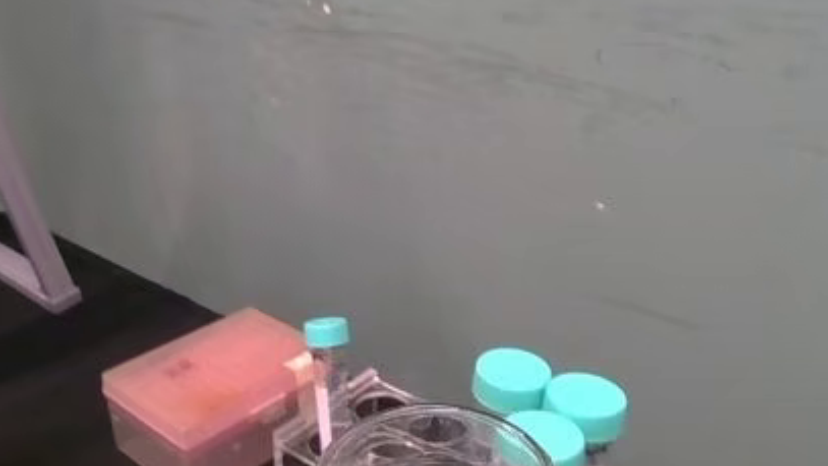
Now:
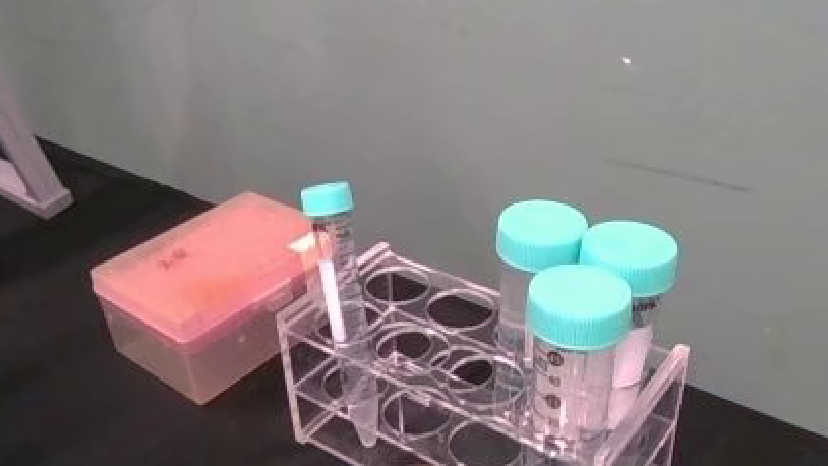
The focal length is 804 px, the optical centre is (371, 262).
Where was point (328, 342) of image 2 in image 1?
[317, 459]
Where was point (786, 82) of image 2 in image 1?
[740, 238]
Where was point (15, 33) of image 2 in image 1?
[29, 123]
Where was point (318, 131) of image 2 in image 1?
[312, 241]
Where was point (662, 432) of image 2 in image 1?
out of view
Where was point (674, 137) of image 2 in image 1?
[640, 277]
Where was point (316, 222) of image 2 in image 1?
[315, 352]
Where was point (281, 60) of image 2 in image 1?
[283, 173]
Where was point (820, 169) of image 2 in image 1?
[770, 318]
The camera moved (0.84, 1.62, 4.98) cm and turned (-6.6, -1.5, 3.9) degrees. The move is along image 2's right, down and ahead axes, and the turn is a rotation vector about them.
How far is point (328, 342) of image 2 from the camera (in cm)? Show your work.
In image 1: (317, 459)
Lens distortion: small
With the camera's turn undone = (317, 459) rotated by (6.6, 1.5, -3.9) degrees = (349, 365)
Disparity in y = 365 - 342 = 23 px
Pixels from centre = 365 - 262 = 103 px
Depth = (focal length * move down - pixels from centre * move ahead) / disparity = (804 * 1.62 - 103 * 4.98) / 23 = (1302.48 - 512.94) / 23 = 789.54 / 23 = 34.3 cm
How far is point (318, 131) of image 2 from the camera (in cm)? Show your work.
In image 1: (312, 241)
Lens distortion: small
With the camera's turn undone = (312, 241) rotated by (6.6, 1.5, -3.9) degrees = (328, 151)
Disparity in y = 151 - 131 = 20 px
Pixels from centre = 151 - 262 = -111 px
Depth = (focal length * move down - pixels from centre * move ahead) / disparity = (804 * 1.62 - (-111) * 4.98) / 20 = (1302.48 - (-552.78)) / 20 = 1855.26 / 20 = 92.8 cm
